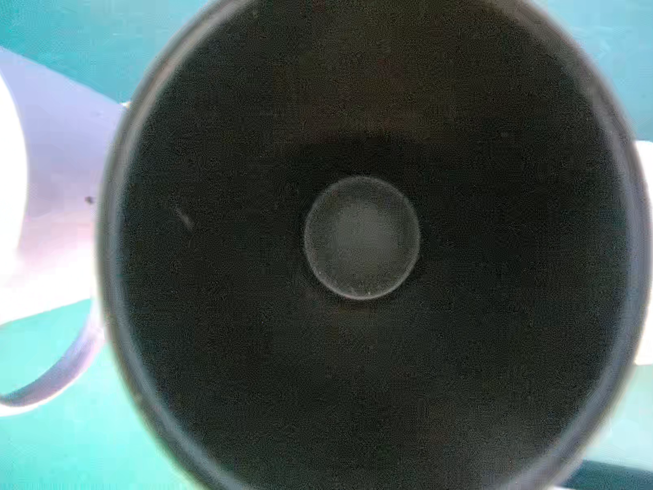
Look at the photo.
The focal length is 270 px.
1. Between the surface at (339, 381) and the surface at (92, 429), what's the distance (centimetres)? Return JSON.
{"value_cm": 20.2}
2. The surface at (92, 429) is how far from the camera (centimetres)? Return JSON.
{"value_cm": 19.6}
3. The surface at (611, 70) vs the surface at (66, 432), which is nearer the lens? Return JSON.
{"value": "surface at (611, 70)"}
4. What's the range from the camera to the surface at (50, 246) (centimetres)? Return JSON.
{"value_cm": 8.8}
